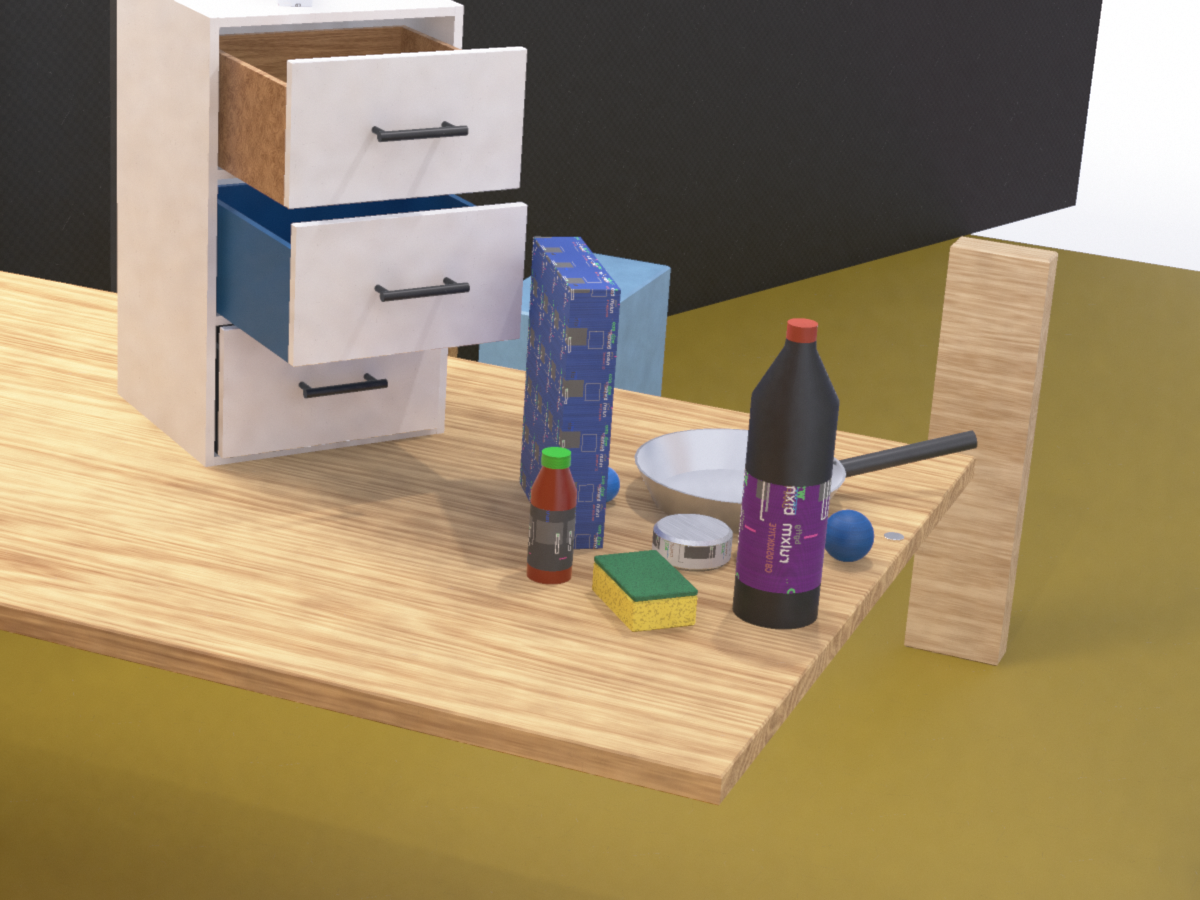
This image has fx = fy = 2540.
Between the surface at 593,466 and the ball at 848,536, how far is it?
Around 0.28 m.
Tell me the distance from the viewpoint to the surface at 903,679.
4.42 m, roughly.
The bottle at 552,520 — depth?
Maybe 2.61 m.
